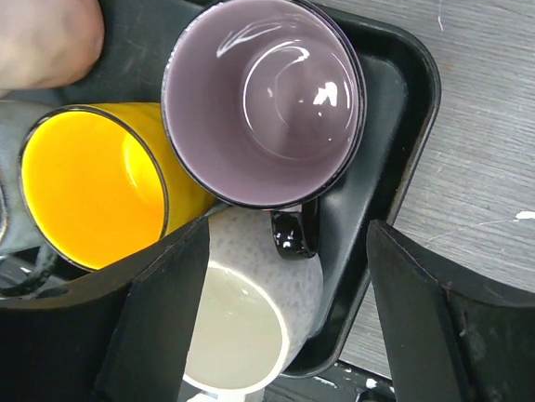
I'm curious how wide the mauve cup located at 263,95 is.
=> About 8.7 cm
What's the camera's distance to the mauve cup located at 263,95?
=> About 22.2 cm
